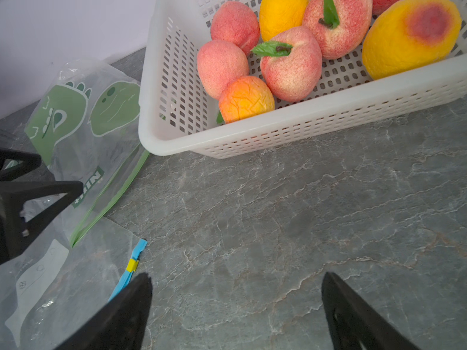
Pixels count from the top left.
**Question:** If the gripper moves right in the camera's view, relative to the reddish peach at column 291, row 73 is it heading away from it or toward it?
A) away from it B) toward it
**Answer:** B) toward it

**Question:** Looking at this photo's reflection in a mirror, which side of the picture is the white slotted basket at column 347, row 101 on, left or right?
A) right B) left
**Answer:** B) left

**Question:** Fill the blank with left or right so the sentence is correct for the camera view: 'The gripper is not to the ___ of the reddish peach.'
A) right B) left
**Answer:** A) right

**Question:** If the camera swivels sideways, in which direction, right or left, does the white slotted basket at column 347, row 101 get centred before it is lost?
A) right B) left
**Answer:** A) right

